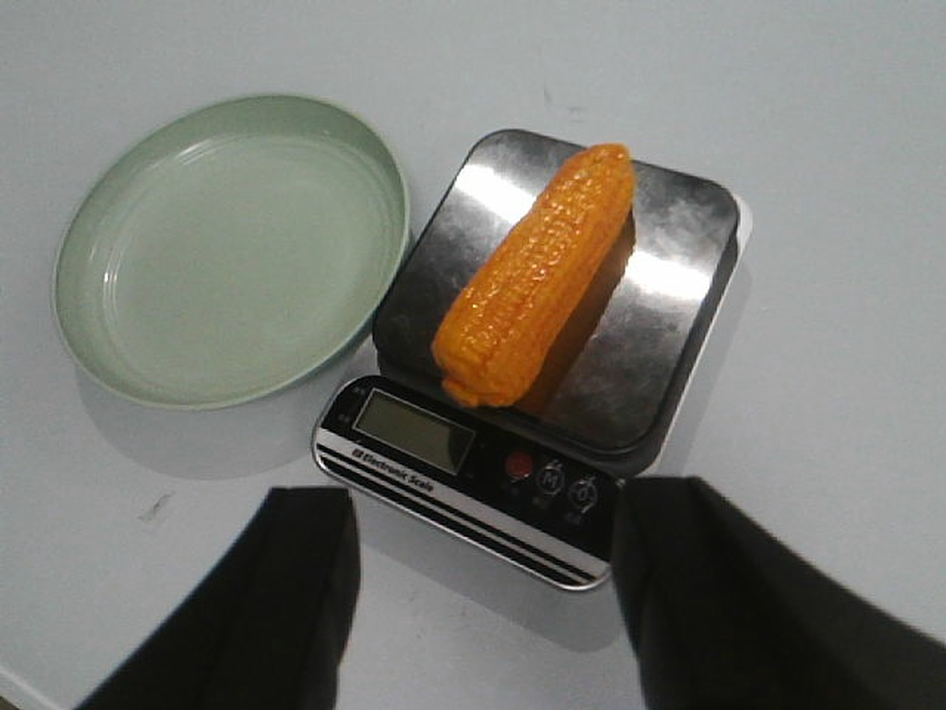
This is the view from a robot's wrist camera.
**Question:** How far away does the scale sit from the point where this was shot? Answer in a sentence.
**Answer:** The camera is 30.8 centimeters from the scale.

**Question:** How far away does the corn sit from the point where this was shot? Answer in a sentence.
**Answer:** The camera is 28.1 centimeters from the corn.

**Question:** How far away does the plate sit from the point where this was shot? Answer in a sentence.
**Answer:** The camera is 40.8 centimeters from the plate.

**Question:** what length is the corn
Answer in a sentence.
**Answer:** I'd say 13.2 centimeters.

